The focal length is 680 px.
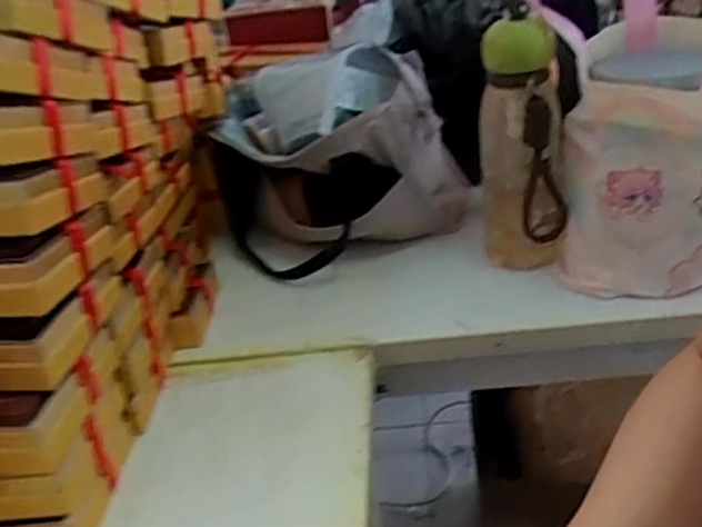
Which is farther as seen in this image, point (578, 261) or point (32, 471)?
point (578, 261)

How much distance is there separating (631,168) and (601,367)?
0.592 ft

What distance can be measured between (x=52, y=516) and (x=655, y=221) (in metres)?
0.479

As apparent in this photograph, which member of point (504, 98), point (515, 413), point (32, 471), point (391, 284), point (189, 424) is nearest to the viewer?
point (32, 471)

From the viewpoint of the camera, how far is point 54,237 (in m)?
0.412

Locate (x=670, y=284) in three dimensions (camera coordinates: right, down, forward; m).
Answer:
(0.265, 0.017, 0.562)

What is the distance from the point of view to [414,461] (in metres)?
1.444

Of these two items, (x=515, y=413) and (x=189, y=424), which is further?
(x=515, y=413)

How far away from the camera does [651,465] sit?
36.8 centimetres

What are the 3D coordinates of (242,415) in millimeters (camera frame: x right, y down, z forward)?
(-83, 116, 517)

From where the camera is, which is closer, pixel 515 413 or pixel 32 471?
pixel 32 471

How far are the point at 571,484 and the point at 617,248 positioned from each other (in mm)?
504

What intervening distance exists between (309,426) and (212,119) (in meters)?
0.393

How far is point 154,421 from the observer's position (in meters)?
0.520

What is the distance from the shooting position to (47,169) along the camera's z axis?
0.415m

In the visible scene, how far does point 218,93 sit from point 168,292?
0.939ft

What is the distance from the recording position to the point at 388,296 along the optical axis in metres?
0.650

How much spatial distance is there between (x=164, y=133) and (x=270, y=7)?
43.9 centimetres

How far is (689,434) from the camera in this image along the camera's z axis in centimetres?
37.8

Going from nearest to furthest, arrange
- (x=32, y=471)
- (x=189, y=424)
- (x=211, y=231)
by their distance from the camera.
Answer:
(x=32, y=471) → (x=189, y=424) → (x=211, y=231)

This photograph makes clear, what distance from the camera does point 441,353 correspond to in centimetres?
58.7

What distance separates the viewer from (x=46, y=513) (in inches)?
15.85

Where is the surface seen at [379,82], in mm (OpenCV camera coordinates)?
(31, -201, 753)
